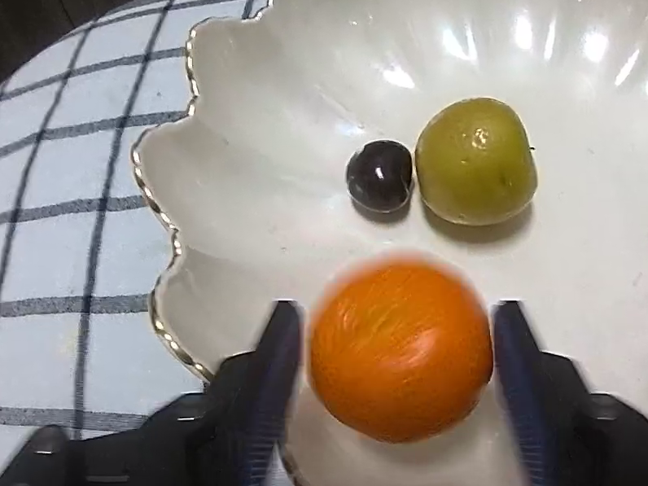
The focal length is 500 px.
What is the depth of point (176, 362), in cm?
17.6
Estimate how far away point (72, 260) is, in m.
0.200
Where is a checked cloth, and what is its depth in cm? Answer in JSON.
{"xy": [20, 203], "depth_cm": 21.6}
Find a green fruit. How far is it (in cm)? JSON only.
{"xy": [476, 159], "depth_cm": 17.0}
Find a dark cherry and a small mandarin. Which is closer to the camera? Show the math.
Dark cherry: at (378, 176), depth: about 19.2 cm
Small mandarin: at (400, 349), depth: about 8.9 cm
Comparison: 8.9 < 19.2
Closer to the camera: small mandarin
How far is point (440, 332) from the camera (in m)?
0.091
